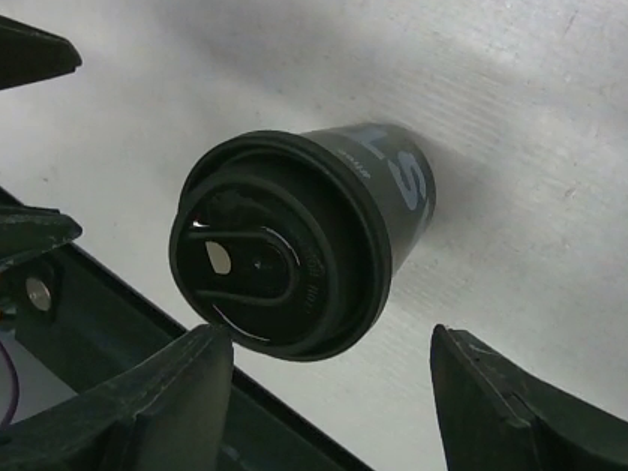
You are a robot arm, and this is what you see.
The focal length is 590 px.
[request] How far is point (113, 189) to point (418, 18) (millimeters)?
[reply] 248 mm
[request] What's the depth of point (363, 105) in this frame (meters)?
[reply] 0.292 m
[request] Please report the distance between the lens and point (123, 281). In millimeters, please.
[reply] 449 mm
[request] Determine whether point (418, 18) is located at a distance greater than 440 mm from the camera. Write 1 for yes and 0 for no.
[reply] 0
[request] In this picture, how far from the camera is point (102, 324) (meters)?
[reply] 0.473 m
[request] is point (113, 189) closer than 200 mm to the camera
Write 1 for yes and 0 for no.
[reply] 0
